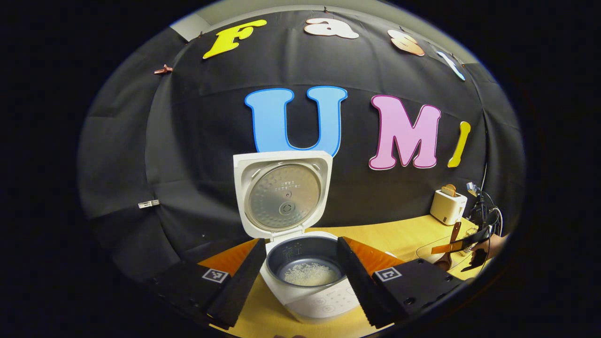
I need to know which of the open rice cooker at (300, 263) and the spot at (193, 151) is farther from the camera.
The more distant is the spot at (193, 151).
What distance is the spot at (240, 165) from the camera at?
Roughly 10.3 in from the viewpoint.
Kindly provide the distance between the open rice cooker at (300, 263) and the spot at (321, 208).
8.2 in
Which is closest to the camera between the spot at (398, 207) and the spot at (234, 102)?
The spot at (234, 102) is closer to the camera.
